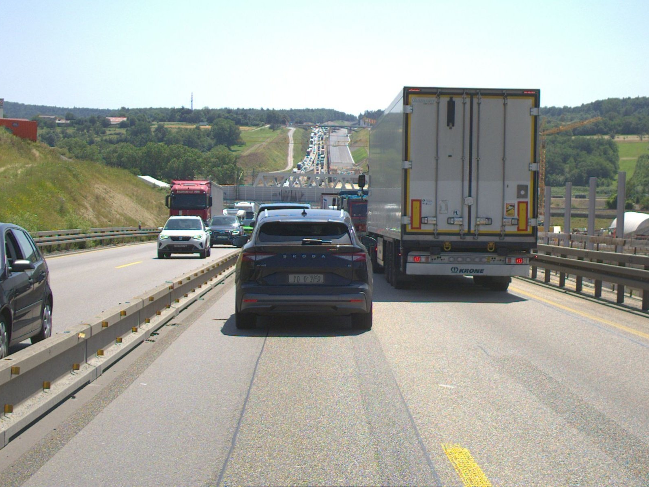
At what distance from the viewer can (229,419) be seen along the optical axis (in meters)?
10.4

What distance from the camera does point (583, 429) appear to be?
10.1m

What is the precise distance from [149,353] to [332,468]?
7000 mm

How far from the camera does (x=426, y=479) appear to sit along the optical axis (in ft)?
26.7

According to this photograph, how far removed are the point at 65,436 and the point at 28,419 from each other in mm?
289

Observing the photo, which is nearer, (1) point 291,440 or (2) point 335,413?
(1) point 291,440

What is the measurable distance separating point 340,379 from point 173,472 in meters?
4.85

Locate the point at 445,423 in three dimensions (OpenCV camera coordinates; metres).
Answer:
(0.90, 1.33, 10.34)

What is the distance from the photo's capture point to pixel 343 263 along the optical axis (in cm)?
1732

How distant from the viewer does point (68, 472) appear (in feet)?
27.1

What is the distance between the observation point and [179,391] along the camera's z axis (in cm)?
1207

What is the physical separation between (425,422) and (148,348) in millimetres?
6030

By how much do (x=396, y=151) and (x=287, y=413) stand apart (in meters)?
21.8

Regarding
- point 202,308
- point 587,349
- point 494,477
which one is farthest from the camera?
point 202,308

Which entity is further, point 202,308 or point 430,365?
point 202,308

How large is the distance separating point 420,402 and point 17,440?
3.64 m

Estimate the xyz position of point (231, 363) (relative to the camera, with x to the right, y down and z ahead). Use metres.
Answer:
(-0.96, 1.22, 14.31)

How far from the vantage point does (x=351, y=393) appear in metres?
12.0

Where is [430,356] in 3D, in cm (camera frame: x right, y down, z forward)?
(116, 123, 1521)

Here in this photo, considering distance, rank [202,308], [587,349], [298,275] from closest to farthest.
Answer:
[587,349], [298,275], [202,308]

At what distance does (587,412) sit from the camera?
36.7 feet

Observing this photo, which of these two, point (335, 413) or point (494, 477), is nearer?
point (494, 477)

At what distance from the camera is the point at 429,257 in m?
26.1
